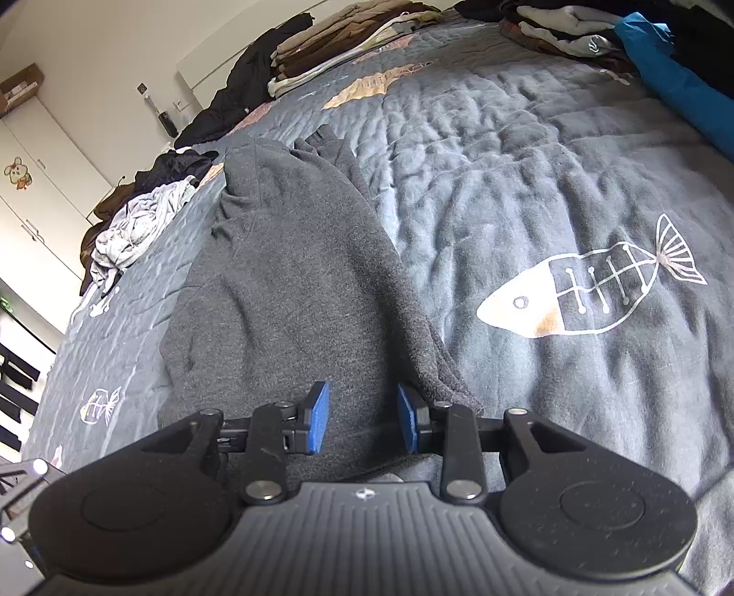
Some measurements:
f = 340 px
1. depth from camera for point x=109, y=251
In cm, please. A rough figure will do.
64 cm.
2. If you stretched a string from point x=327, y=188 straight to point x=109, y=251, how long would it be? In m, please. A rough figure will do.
0.66 m.
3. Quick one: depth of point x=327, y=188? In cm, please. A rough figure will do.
30 cm.
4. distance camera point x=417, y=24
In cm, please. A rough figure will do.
93 cm.
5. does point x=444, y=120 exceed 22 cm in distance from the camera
Yep.
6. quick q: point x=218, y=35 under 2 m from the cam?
Yep.
